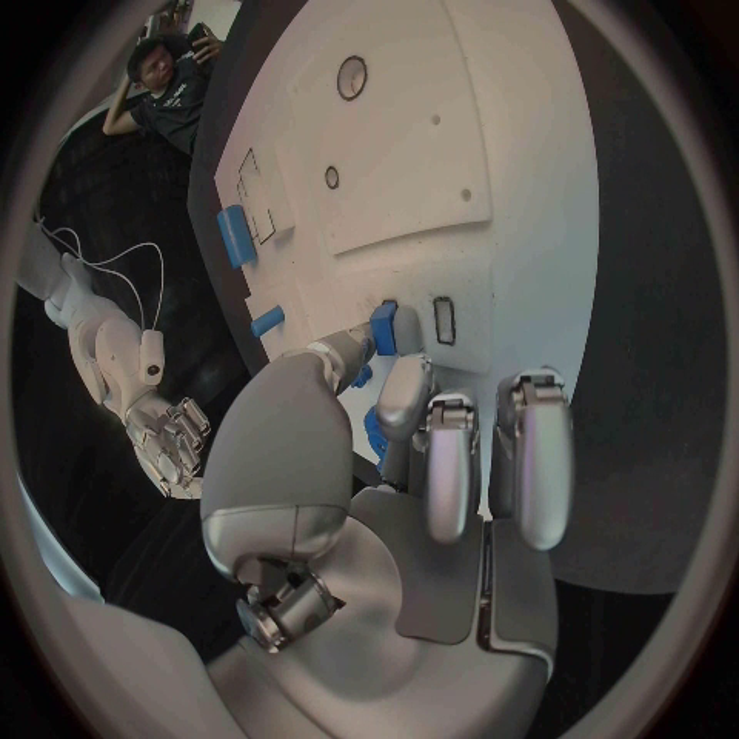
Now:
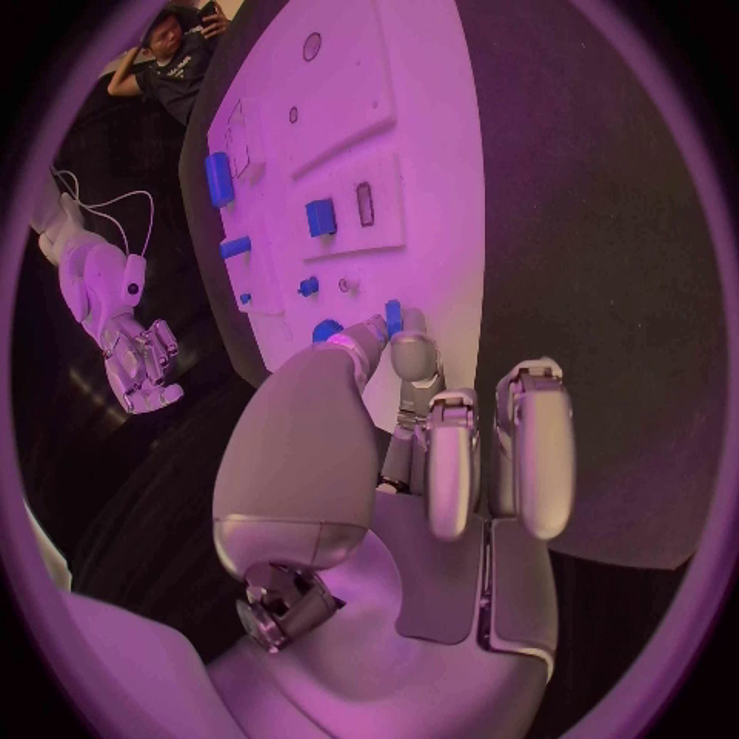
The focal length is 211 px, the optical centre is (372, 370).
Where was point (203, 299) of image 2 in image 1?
[226, 326]
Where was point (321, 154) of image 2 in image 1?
[379, 241]
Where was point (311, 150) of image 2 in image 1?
[364, 231]
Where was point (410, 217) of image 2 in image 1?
[498, 342]
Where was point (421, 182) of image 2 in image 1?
[517, 308]
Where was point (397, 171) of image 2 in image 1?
[490, 290]
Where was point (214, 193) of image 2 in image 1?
[233, 254]
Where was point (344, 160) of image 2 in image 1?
[412, 253]
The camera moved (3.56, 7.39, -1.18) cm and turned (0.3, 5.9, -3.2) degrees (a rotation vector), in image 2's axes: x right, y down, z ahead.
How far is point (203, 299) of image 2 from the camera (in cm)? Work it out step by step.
Match in image 1: (226, 326)
Lens distortion: too large to triangulate
Depth by eye ≈ 85.6 cm
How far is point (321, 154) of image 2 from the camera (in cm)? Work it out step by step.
Match in image 1: (379, 241)
Lens distortion: too large to triangulate
Depth by eye ≈ 12.8 cm
